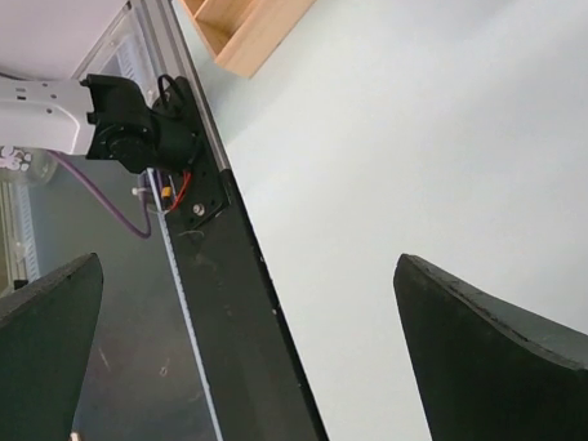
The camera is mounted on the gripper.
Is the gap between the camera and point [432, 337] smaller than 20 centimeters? yes
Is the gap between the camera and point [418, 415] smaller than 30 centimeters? no
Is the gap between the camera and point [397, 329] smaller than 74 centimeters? yes
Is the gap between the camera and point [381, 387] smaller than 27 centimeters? no
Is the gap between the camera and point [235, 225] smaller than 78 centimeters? yes
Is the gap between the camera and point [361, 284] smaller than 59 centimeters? yes
